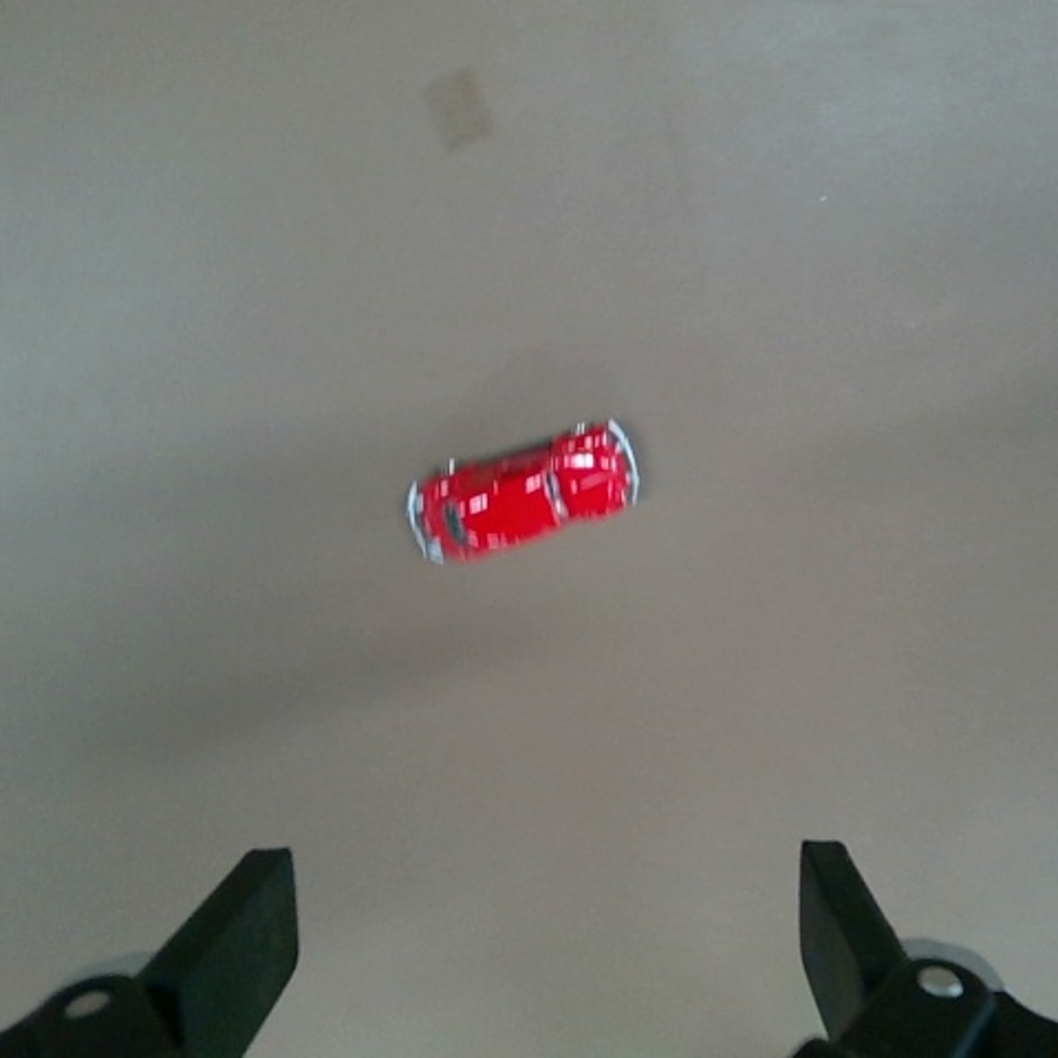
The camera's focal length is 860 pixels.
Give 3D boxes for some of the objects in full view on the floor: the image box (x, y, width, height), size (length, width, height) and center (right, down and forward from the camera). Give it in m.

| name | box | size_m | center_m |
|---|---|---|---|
| red toy car | [406, 421, 233, 143] | [0.119, 0.046, 0.027] | [-0.004, -0.018, 0.439] |

